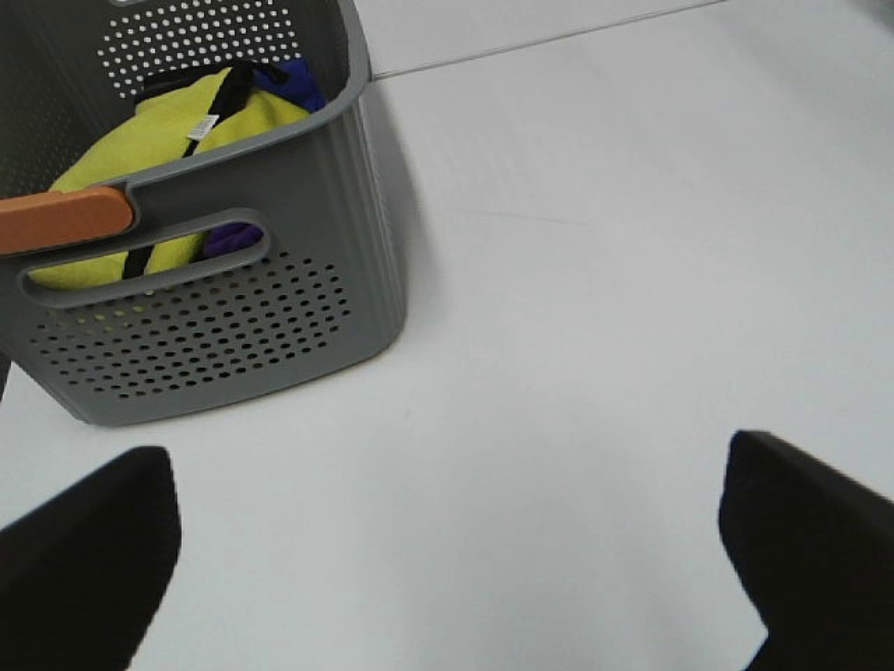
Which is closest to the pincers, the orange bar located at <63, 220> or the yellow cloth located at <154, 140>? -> The orange bar
